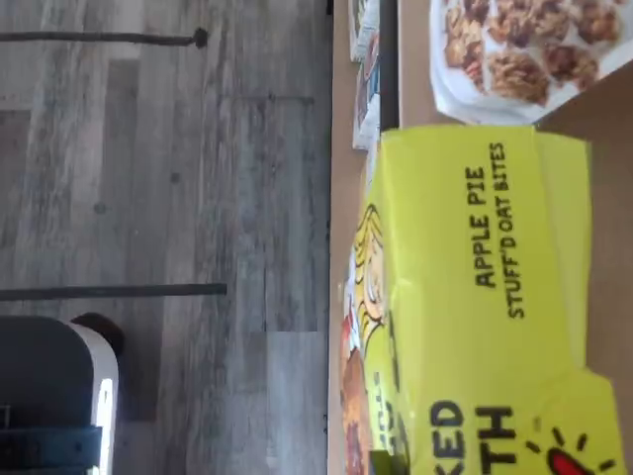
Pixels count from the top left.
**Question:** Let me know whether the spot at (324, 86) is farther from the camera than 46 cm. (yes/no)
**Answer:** Yes

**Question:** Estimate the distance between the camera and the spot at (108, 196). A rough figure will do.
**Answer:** 104 cm

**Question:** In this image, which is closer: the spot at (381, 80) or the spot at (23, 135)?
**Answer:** The spot at (381, 80)

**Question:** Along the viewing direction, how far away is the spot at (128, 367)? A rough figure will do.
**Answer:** 98 cm

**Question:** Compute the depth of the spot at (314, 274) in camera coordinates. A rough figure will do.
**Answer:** 103 cm

